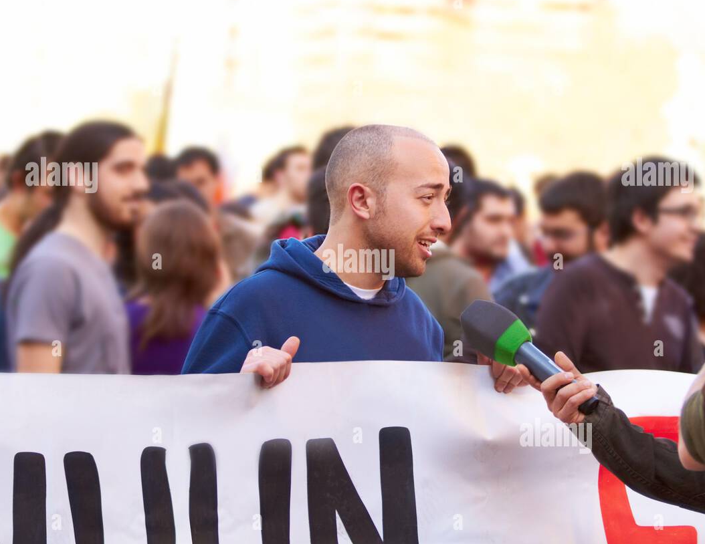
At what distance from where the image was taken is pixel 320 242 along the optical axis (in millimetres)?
3627

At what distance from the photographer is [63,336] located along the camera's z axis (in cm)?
522

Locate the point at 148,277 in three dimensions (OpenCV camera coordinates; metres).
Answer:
(-0.96, 0.03, 5.91)

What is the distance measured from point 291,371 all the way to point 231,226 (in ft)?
17.1

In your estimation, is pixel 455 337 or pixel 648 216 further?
pixel 648 216

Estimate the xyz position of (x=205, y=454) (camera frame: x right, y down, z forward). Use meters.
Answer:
(-0.39, 0.49, 3.33)

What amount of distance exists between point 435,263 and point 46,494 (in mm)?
2270

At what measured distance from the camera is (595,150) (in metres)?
42.5

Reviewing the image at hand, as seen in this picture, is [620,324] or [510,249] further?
[510,249]

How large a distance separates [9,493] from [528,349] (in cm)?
140

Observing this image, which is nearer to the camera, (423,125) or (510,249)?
(510,249)

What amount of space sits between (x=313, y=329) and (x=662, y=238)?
301 centimetres

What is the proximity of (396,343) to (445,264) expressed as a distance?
1.68m

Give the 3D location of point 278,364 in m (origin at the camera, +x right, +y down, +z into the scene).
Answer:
(-0.19, 0.24, 3.24)

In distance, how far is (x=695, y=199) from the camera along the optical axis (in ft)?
20.0

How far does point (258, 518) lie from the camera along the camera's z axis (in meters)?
3.30

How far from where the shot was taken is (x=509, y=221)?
7.27 meters

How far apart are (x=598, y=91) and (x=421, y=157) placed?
4144 cm

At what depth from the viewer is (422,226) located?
11.1ft

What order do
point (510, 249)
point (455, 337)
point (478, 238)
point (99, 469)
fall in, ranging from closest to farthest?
1. point (99, 469)
2. point (455, 337)
3. point (478, 238)
4. point (510, 249)

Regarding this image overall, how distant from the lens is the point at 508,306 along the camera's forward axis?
21.1 feet

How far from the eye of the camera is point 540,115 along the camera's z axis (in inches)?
1707

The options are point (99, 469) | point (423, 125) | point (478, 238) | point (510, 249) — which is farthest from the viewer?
point (423, 125)
